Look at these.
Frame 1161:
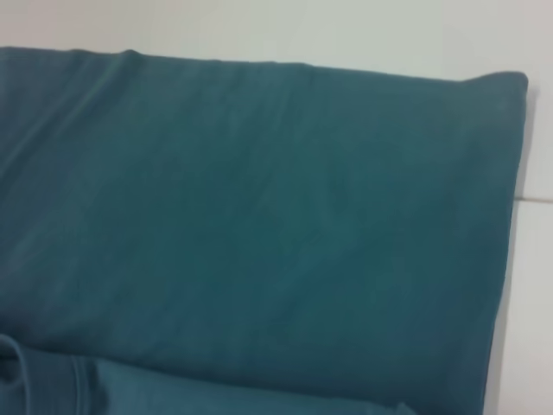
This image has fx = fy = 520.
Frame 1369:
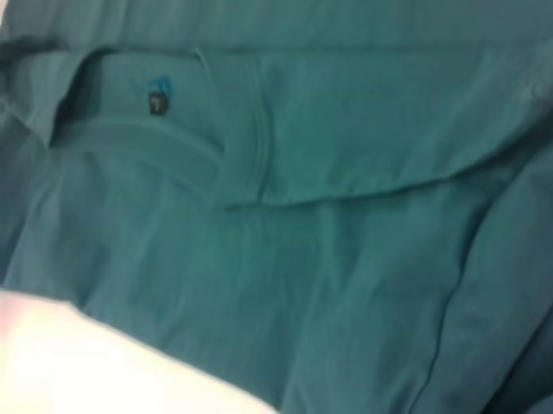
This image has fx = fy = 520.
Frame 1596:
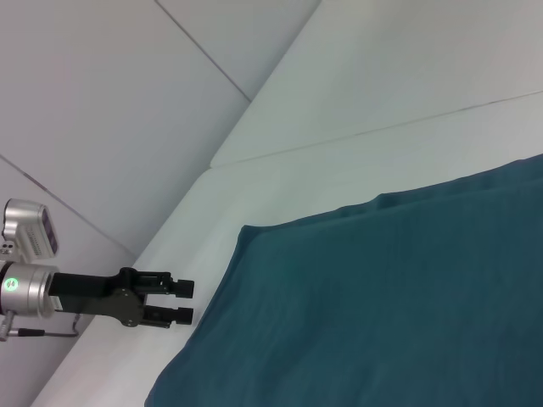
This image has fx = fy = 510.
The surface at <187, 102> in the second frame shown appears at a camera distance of 33.8 centimeters.
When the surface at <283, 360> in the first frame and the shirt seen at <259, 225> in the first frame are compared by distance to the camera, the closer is the surface at <283, 360> in the first frame.
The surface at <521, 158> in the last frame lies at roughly 42.1 centimeters from the camera.
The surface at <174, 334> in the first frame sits 29.6 centimeters from the camera.
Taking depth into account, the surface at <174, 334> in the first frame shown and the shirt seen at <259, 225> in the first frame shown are 8.4 centimeters apart.
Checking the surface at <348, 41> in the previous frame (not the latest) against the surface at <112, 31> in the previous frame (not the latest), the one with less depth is the surface at <348, 41> in the previous frame (not the latest).
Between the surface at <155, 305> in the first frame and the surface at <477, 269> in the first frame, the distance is 18.5 centimeters.
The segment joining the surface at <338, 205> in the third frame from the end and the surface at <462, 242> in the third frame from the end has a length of 7.6 centimeters.
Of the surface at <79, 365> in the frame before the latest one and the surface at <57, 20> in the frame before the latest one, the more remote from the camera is the surface at <57, 20> in the frame before the latest one.
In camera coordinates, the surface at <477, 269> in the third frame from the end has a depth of 29.2 centimeters.
